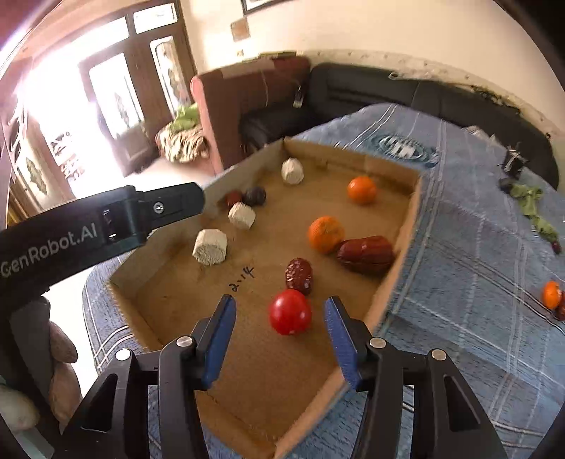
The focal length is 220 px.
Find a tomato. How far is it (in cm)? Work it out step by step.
Location: (289, 309)
Edges: (289, 289), (291, 334)
Size in pixels = sqrt((291 - 289)^2 + (334 - 289)^2) = 45 px
Actual size: about 3.0 cm
Distance = focal length * actual size / size in pixels = 220 * 3.0 / 45 = 14.7 cm
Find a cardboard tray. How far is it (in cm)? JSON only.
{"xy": [277, 385], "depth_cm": 12.5}
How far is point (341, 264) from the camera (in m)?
0.183
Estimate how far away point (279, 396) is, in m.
0.119
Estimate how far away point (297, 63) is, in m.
1.264
